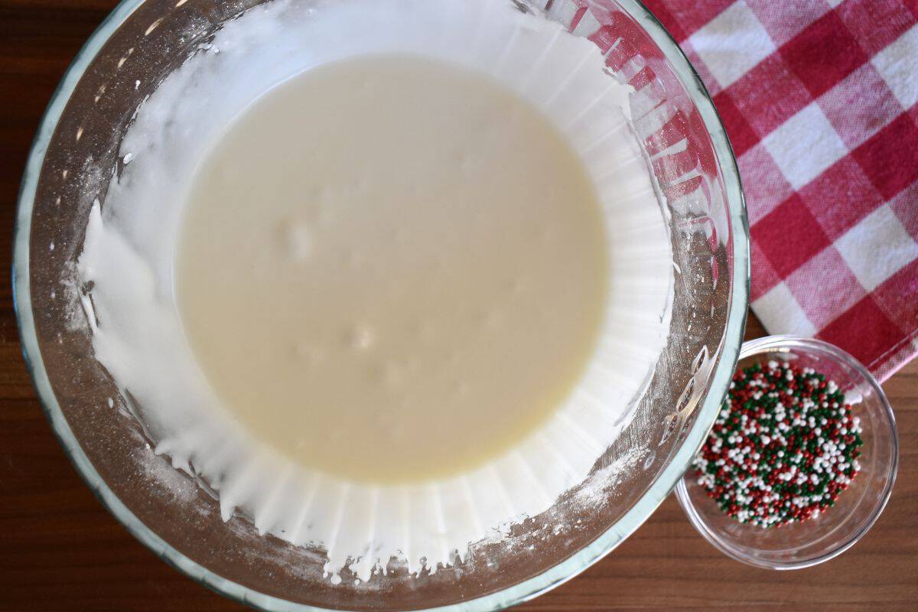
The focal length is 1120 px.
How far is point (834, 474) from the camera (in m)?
0.37
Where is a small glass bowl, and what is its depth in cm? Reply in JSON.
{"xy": [848, 502], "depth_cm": 37.5}
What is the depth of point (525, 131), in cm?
34.6
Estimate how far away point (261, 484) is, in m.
0.34
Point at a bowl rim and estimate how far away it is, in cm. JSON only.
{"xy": [890, 472], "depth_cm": 36.4}
